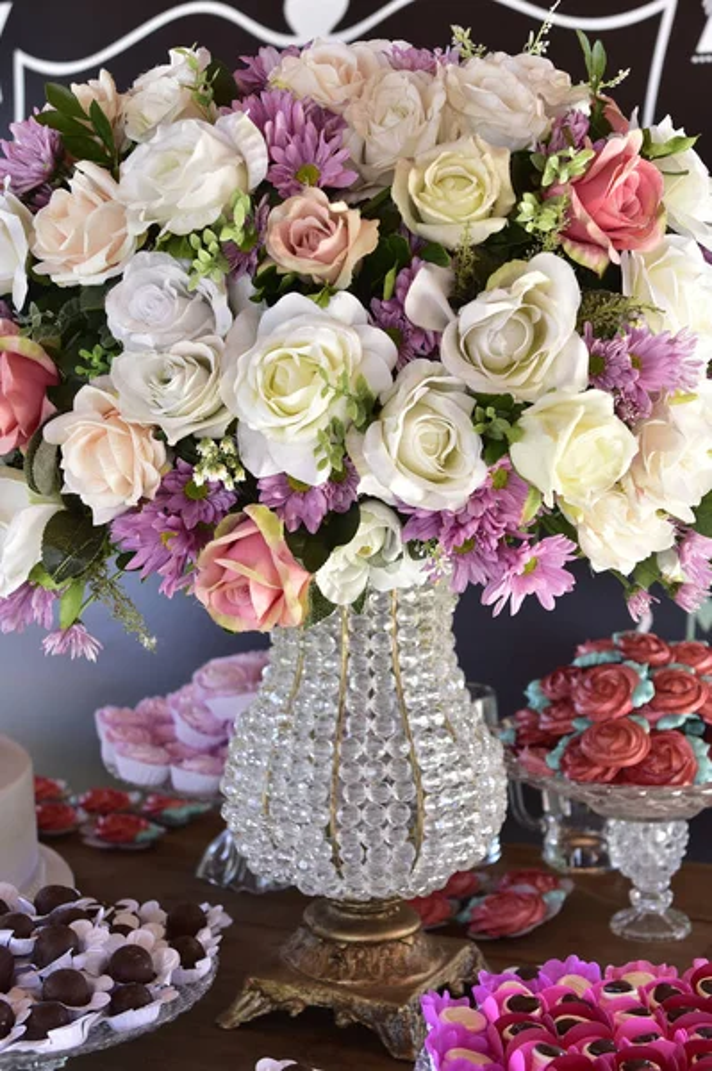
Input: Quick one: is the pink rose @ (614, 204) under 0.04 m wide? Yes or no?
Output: no
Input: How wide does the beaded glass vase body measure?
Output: 0.20 m
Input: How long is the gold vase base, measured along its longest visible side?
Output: 0.16 m
